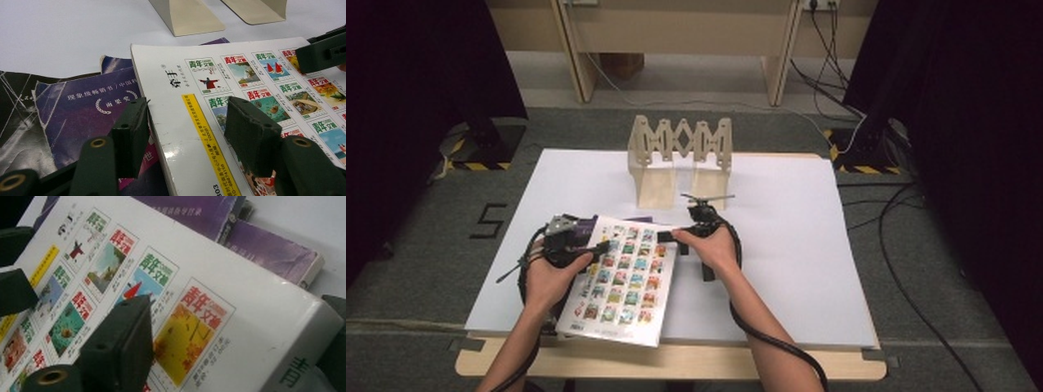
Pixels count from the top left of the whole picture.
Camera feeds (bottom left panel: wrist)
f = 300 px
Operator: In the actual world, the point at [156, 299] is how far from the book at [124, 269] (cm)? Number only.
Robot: 3.2
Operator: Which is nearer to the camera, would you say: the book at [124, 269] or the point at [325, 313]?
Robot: point at [325, 313]
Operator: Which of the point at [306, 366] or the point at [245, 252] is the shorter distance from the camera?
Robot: point at [306, 366]
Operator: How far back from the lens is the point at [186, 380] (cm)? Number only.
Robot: 9.4
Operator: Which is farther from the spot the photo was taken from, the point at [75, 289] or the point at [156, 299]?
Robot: point at [75, 289]
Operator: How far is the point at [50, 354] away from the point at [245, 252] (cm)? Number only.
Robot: 10.1
